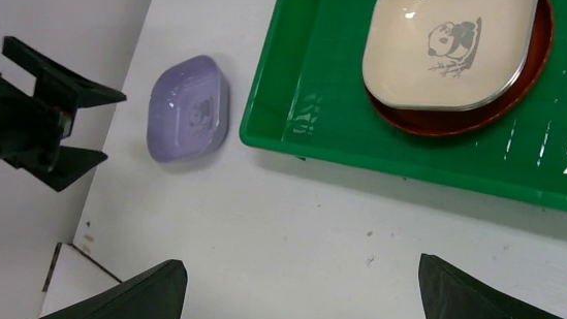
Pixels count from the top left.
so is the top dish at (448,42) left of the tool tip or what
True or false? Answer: false
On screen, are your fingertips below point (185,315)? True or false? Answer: False.
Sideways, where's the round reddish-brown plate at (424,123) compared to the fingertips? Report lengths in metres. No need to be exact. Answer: Estimate: 0.11 m right.
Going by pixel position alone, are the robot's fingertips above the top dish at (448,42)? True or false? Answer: False.
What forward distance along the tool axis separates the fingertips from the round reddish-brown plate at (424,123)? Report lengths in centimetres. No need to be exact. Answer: Around 22 cm to go.
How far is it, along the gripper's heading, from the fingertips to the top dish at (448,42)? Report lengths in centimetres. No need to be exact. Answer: Estimated 28 cm.
